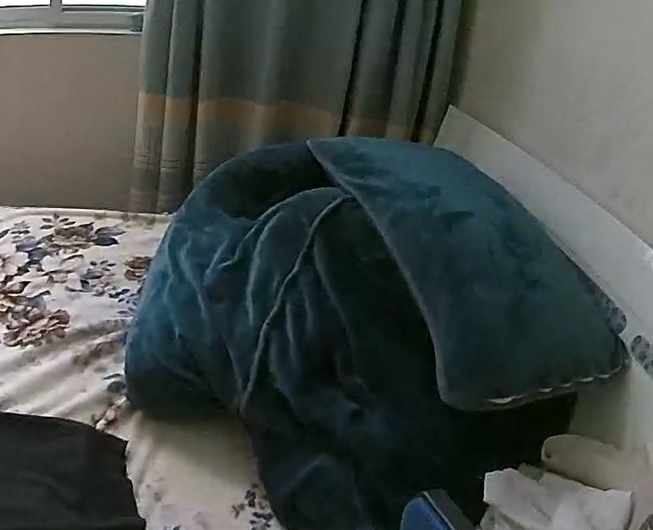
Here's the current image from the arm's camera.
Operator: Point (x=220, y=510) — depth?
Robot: 76.5 centimetres
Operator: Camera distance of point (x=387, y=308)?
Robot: 91.5 centimetres
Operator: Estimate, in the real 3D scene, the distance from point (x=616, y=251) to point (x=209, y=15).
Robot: 108.8 centimetres
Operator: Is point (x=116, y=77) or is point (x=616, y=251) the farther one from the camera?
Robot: point (x=116, y=77)
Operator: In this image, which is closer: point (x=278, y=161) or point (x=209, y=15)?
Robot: point (x=278, y=161)
